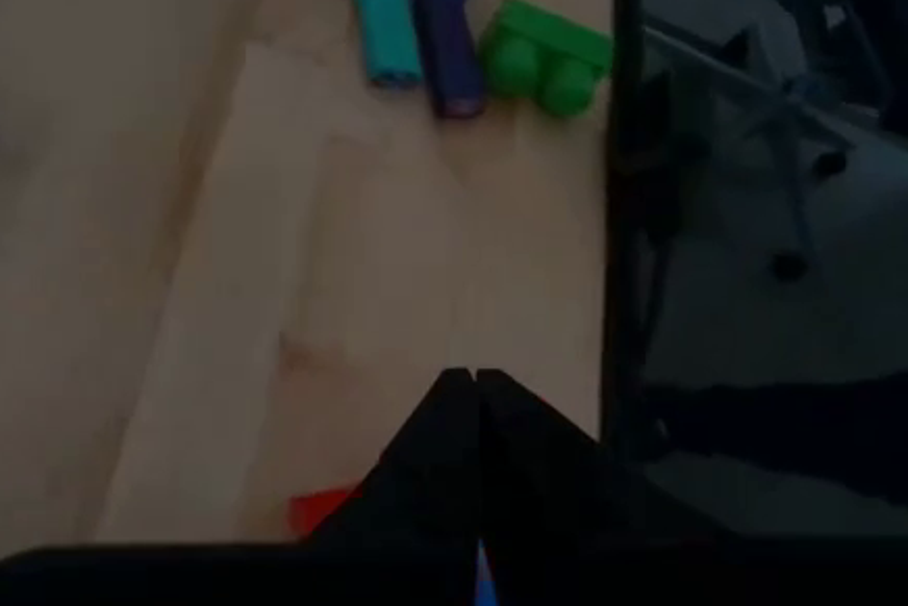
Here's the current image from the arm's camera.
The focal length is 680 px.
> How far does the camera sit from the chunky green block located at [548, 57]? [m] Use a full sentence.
The camera sees the chunky green block located at [548, 57] at a depth of 0.344 m.
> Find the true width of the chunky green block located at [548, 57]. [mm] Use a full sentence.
Edge to edge, the chunky green block located at [548, 57] spans 43 mm.
